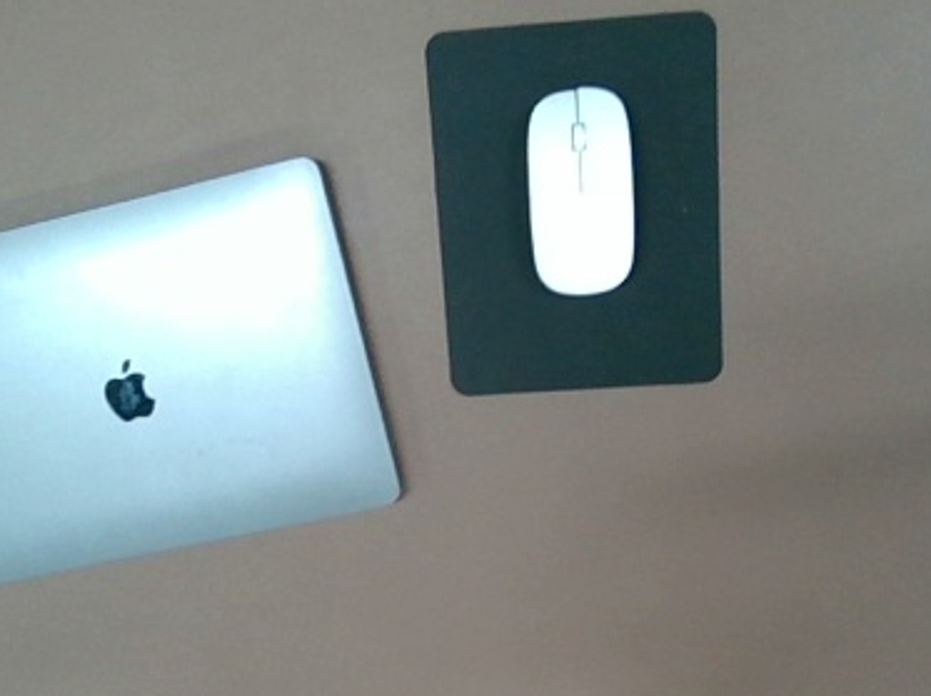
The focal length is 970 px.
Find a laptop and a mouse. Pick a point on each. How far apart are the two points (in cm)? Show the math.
Laptop: pixel (136, 377), depth ~ 59.3 cm
Mouse: pixel (580, 133), depth ~ 54.0 cm
Gap across the image ~ 30.0 cm
Depth gap = 59.3 - 54.0 = 5.3 cm
Straight-line distance = sqrt(gap across the image**2 + depth gap**2) = sqrt(30.0**2 + 5.3**2) = 30.5 cm
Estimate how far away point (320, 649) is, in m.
0.639
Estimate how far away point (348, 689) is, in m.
0.645
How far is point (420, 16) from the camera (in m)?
0.546
